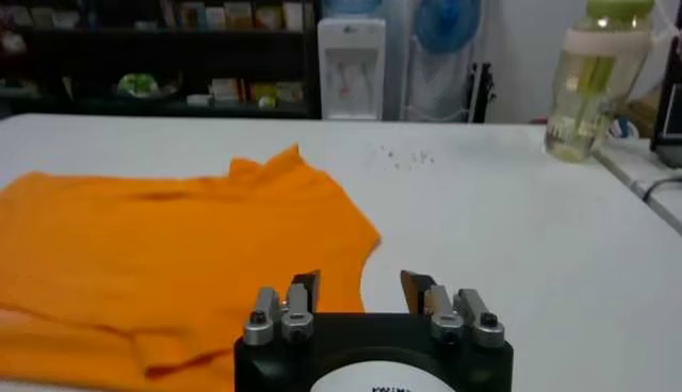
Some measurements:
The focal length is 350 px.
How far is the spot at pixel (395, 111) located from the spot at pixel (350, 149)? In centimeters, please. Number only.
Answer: 150.1
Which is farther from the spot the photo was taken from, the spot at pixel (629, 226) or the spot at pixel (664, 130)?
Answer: spot at pixel (664, 130)
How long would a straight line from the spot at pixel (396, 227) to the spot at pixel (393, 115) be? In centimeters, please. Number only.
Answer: 170.7
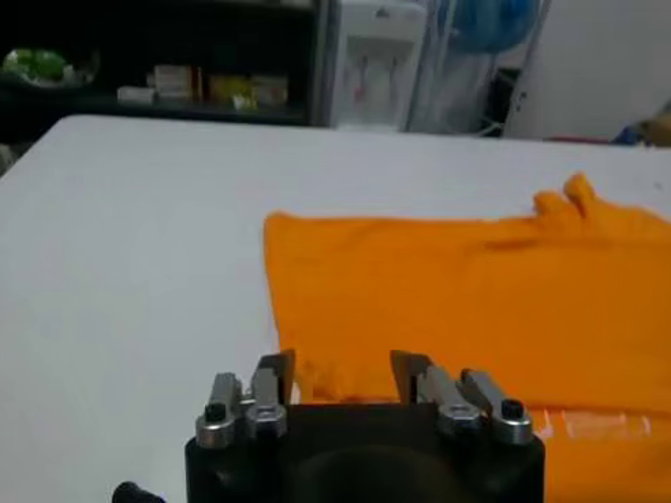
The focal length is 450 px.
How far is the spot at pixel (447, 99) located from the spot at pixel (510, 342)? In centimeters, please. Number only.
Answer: 187.9
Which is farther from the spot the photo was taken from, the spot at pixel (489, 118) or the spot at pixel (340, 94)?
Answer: spot at pixel (489, 118)
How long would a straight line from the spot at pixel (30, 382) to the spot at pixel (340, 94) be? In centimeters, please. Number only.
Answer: 149.3
